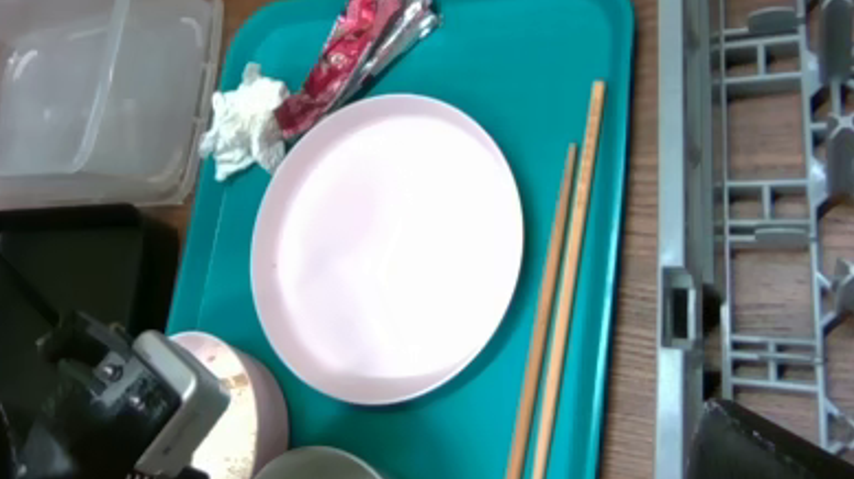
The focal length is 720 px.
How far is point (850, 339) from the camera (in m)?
0.303
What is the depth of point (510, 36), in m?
0.437
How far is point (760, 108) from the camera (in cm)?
35.0
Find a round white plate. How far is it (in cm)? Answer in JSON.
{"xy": [389, 220], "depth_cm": 44.2}
